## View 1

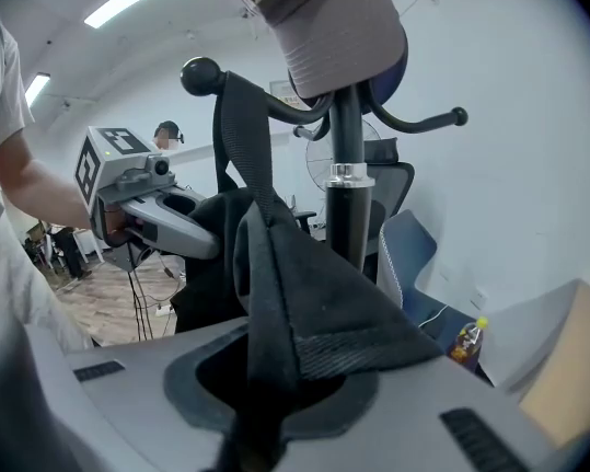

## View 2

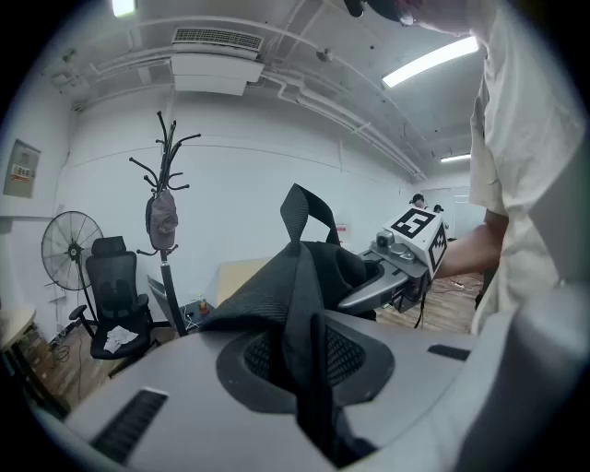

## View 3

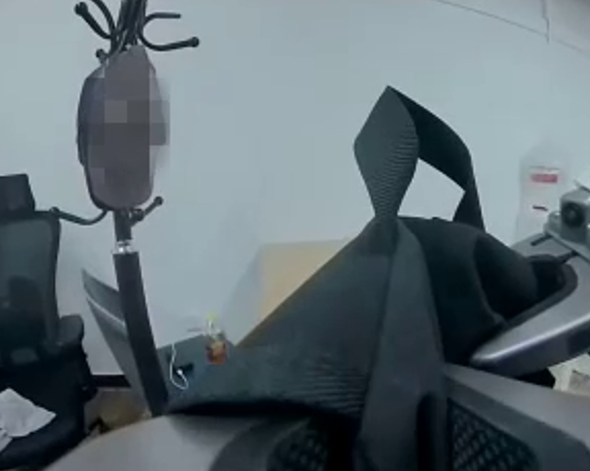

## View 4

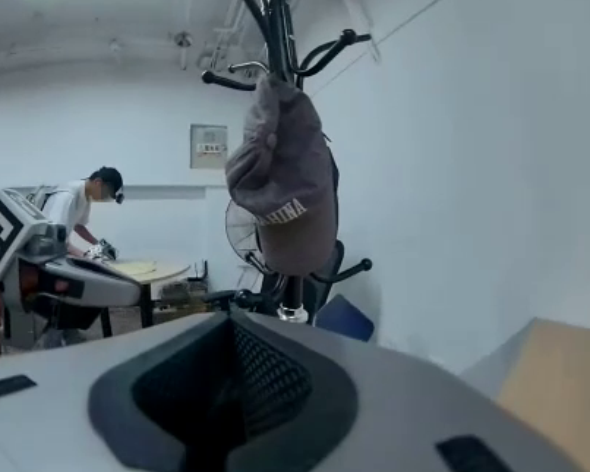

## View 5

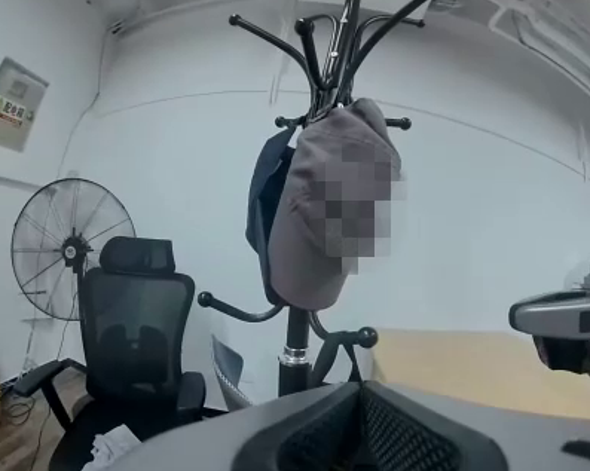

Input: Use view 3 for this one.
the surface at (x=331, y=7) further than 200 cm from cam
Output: no
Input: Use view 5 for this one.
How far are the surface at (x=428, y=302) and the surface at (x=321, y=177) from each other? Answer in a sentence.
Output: The surface at (x=428, y=302) and the surface at (x=321, y=177) are 123.8 cm apart.
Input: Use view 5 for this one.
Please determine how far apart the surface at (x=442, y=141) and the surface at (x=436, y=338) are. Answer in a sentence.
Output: The Euclidean distance from the surface at (x=442, y=141) to the surface at (x=436, y=338) measures 122.3 cm.
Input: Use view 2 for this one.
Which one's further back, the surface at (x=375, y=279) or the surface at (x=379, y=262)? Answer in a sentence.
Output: Ranking the surface at (x=375, y=279) and the surface at (x=379, y=262) by depth, the farther comes out as the surface at (x=379, y=262).
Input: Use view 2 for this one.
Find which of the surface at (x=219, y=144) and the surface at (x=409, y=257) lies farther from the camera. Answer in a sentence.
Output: Checking the surface at (x=219, y=144) against the surface at (x=409, y=257), the farther from the camera turns out to be the surface at (x=219, y=144).
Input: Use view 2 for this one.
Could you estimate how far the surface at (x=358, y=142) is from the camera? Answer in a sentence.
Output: Looking through the camera, the surface at (x=358, y=142) is about 240.4 cm away.
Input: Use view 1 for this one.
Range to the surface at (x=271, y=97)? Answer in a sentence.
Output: The surface at (x=271, y=97) appears at a camera distance of 10.1 cm.
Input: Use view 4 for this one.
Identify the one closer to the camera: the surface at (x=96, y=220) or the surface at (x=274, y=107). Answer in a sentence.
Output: In the comparison between the surface at (x=96, y=220) and the surface at (x=274, y=107), the closer to the camera is the surface at (x=274, y=107).
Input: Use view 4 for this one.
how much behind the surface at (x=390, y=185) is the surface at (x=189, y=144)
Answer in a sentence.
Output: The additional distance from the camera to the surface at (x=189, y=144), beyond the surface at (x=390, y=185), is 101.2 cm.
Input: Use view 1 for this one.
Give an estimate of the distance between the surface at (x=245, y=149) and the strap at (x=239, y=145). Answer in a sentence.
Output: distance from the surface at (x=245, y=149) to the strap at (x=239, y=145) is roughly 0.5 cm
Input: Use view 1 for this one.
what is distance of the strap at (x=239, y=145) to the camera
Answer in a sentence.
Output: The strap at (x=239, y=145) sits 9.6 cm from the camera.
